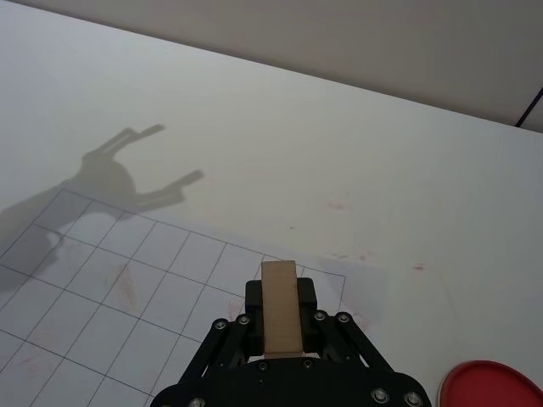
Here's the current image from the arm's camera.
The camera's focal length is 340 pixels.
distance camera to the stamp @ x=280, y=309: 149 millimetres
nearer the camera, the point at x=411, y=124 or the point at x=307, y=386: the point at x=307, y=386
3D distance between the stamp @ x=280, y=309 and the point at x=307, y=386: 49 millimetres
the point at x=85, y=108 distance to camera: 381 millimetres
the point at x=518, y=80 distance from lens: 323 millimetres
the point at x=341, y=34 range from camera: 368 millimetres
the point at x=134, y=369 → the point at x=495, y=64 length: 409 millimetres
